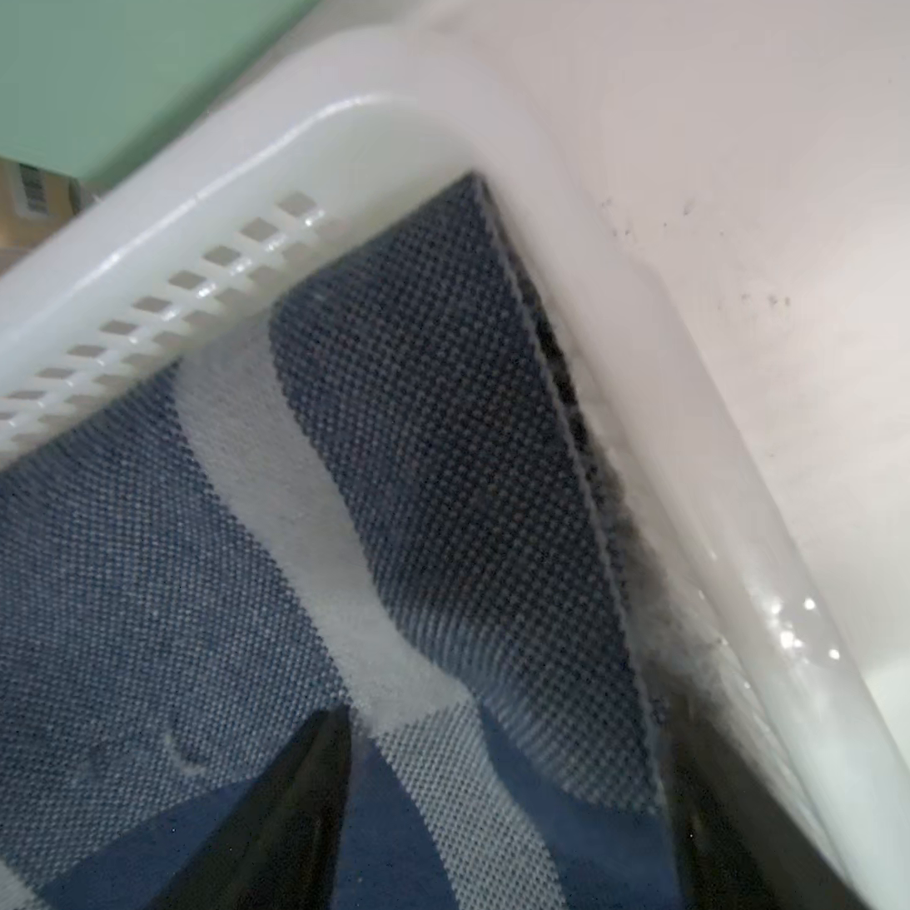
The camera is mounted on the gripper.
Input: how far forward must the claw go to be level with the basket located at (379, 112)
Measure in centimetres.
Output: 5.5cm
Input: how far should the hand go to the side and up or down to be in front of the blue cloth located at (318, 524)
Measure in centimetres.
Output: left 4.2cm, then up 1.1cm
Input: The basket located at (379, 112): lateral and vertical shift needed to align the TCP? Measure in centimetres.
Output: left 2.4cm, then up 8.9cm
